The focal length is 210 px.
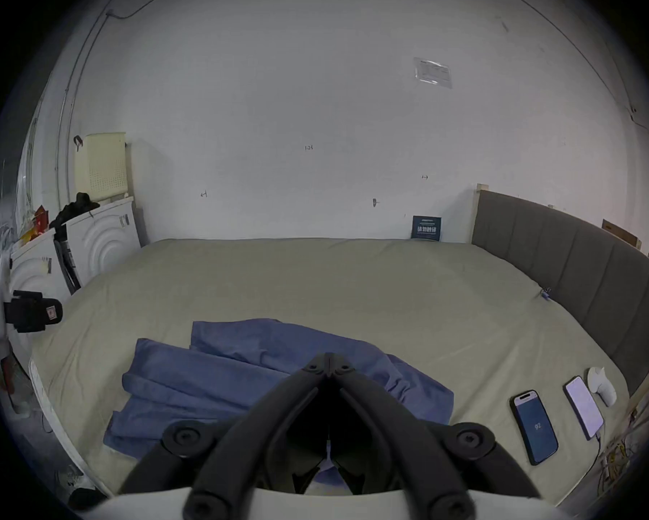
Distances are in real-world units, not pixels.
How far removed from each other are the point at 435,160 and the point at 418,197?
234mm

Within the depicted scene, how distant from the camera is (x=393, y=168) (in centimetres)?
95.4

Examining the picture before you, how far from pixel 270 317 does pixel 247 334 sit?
0.08 m

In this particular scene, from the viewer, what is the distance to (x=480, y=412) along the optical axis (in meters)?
0.20

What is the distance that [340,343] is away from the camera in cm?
36.5

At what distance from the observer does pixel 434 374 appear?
295mm

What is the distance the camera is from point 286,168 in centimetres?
99.0

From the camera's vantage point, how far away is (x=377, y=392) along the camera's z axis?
0.218ft

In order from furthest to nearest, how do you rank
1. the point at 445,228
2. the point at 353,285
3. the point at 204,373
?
the point at 445,228 > the point at 353,285 > the point at 204,373

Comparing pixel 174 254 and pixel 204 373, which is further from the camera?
pixel 174 254

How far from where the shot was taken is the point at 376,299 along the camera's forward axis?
0.52m

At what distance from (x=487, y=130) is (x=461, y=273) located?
3.131 ft

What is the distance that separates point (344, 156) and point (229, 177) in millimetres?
640

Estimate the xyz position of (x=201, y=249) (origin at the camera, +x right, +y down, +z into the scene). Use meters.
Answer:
(-0.634, -0.057, 0.936)

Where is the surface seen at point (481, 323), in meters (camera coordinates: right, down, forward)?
(0.381, 0.153, 0.385)

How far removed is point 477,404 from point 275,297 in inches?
20.50

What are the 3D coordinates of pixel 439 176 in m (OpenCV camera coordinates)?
(0.621, -0.457, 0.942)

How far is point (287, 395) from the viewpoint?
0.07 m

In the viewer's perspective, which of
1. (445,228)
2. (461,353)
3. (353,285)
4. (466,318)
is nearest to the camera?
(461,353)

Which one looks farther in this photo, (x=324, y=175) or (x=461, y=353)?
(x=324, y=175)

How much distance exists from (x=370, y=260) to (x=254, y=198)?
2.358 ft

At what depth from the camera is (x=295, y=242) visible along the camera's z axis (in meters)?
1.00

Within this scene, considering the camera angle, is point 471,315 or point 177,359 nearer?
point 177,359
